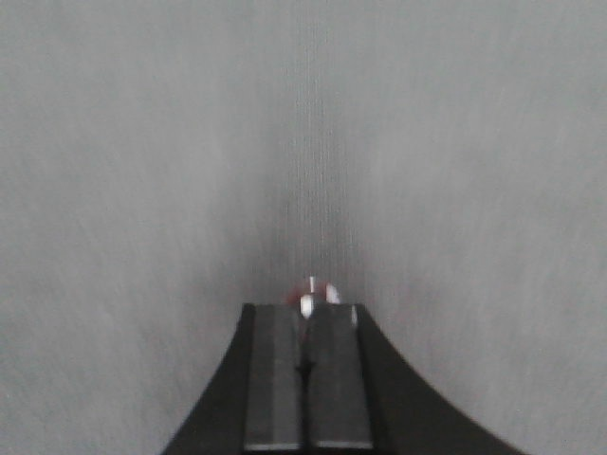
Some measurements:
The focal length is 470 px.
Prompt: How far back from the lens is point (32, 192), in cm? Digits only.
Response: 29.8

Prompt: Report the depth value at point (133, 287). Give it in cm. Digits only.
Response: 27.6

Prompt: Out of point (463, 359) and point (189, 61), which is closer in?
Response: point (463, 359)

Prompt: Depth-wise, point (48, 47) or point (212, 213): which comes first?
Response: point (212, 213)

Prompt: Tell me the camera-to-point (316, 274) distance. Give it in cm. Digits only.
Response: 28.4

